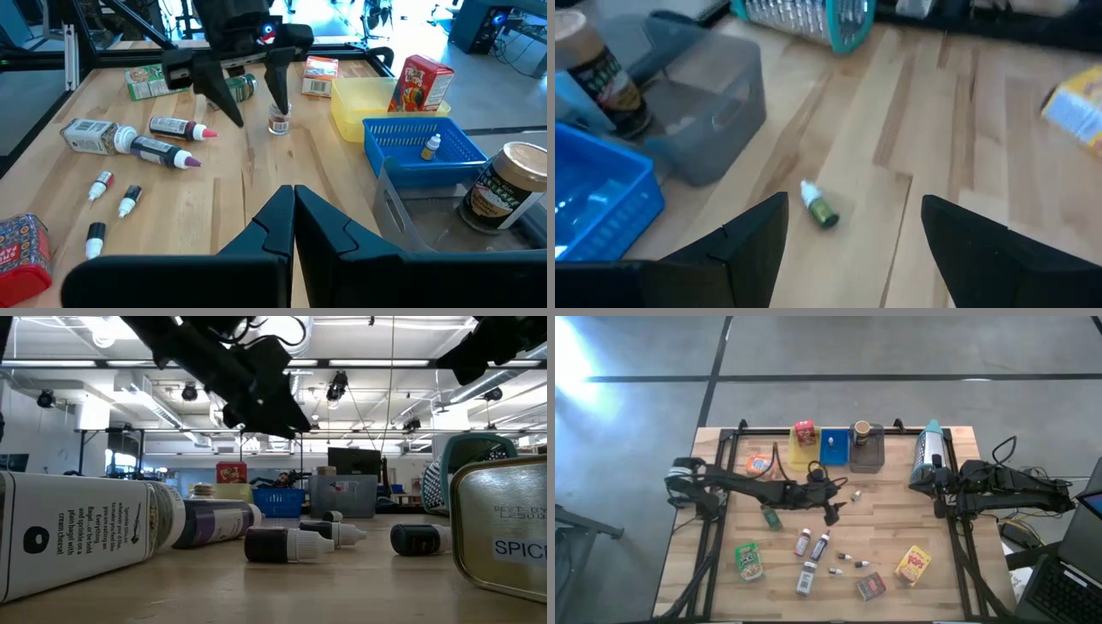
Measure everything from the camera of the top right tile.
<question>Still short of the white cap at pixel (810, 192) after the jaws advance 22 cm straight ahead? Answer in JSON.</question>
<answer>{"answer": false}</answer>
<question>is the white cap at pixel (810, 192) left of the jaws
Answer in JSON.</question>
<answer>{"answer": true}</answer>
